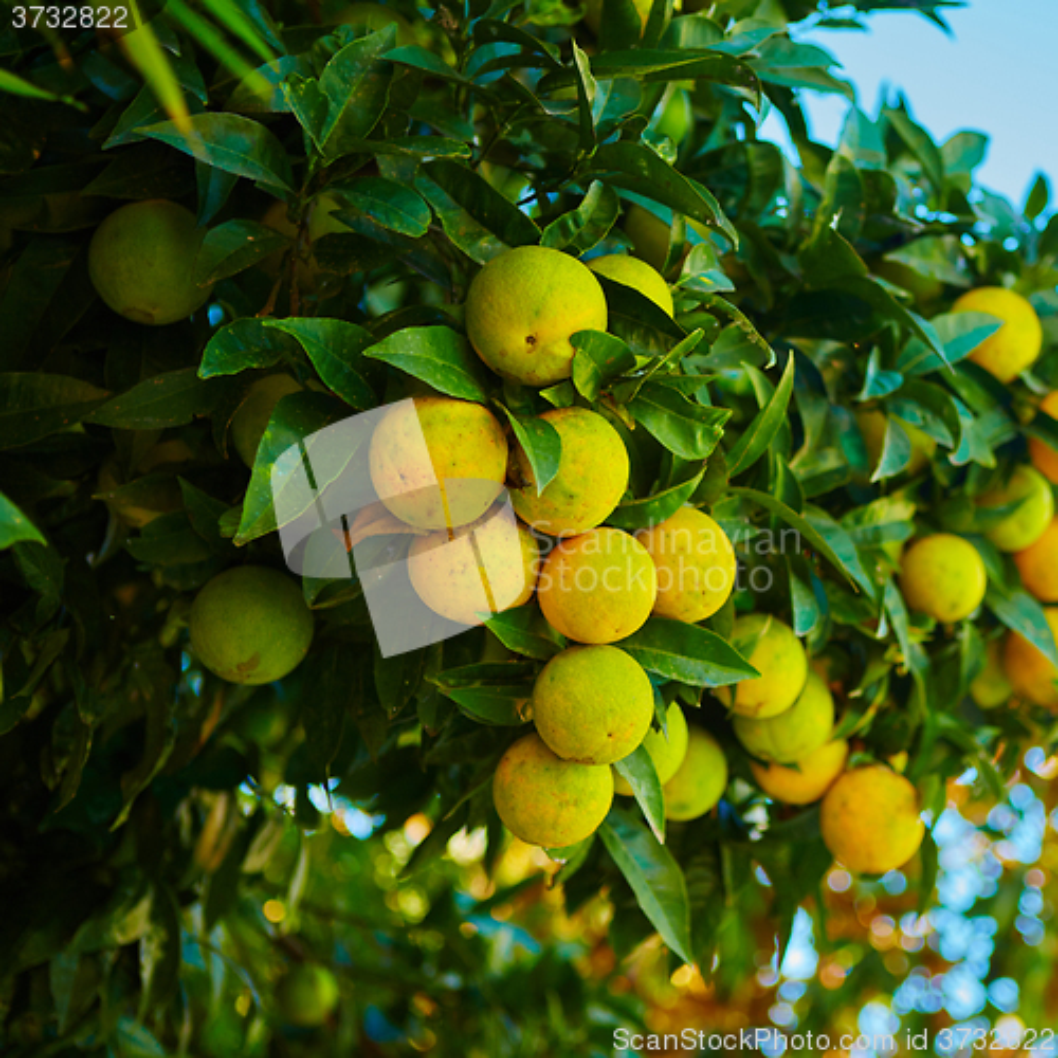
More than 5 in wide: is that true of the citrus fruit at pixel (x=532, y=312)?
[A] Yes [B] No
B
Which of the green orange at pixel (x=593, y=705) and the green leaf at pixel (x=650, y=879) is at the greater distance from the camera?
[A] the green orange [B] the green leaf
B
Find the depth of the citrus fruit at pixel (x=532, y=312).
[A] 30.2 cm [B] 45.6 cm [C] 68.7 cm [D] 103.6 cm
C
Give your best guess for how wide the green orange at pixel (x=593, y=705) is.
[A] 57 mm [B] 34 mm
A
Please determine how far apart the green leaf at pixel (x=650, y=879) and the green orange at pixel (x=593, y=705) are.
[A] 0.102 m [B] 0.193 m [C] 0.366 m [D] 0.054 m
B
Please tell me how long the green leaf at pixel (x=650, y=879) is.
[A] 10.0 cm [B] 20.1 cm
A
